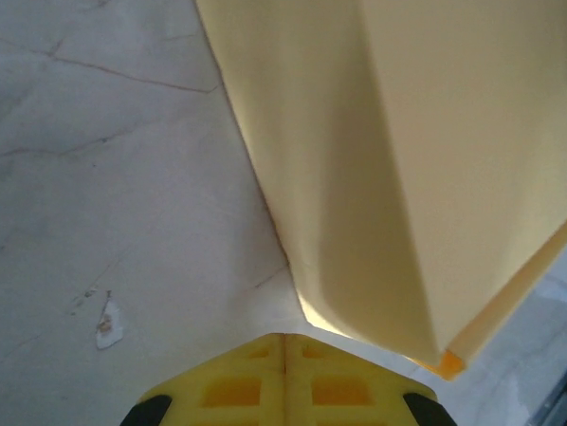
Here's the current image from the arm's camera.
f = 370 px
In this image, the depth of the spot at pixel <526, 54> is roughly 3.2 in.
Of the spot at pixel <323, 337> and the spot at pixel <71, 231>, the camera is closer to the spot at pixel <71, 231>.
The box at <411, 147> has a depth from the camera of 2.6 in.
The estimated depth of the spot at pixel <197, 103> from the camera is 3.3 in.
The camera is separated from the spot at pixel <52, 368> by 2.8 in.
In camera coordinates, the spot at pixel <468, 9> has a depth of 2.8 in.
